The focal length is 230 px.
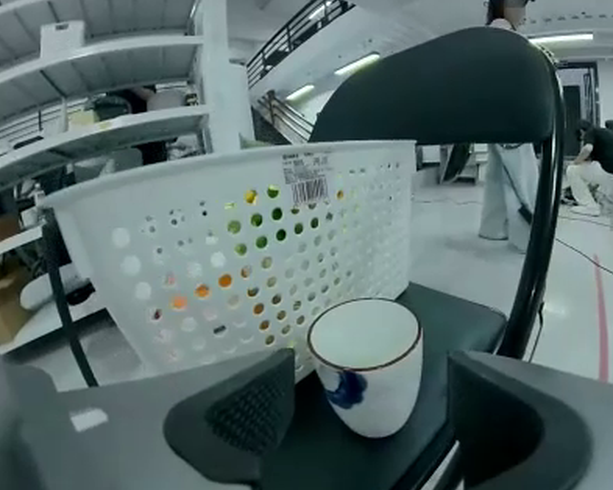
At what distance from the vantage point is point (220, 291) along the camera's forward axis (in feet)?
0.499

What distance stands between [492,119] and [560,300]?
98.0cm

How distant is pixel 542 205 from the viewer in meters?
0.130

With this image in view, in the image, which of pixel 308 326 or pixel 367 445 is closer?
pixel 367 445

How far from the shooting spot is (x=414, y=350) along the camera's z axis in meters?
0.127

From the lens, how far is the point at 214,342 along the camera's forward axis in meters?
0.157

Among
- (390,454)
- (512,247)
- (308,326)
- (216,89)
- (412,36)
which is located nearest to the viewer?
(390,454)

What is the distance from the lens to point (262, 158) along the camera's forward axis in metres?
0.143

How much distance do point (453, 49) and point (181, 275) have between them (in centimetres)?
38.4

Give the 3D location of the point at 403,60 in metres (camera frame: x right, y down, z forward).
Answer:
(0.136, -0.293, 0.288)

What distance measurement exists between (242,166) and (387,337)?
5.51 inches

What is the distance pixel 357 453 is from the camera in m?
0.142

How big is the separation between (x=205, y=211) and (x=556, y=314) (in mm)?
1078

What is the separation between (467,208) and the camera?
192.3cm

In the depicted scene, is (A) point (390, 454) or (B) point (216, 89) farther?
(B) point (216, 89)

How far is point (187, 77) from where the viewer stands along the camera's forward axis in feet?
5.114

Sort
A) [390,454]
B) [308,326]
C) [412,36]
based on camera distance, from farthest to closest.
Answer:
[412,36], [308,326], [390,454]

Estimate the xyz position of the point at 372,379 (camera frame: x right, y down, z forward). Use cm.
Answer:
(3.4, 7.8, 12.2)

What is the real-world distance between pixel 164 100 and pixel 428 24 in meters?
3.938

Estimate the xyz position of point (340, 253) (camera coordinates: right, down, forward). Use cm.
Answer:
(3.0, 0.8, 20.9)

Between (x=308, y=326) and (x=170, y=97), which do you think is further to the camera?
(x=170, y=97)

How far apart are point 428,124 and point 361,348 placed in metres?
0.270

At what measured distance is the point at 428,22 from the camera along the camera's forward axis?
2.490 m
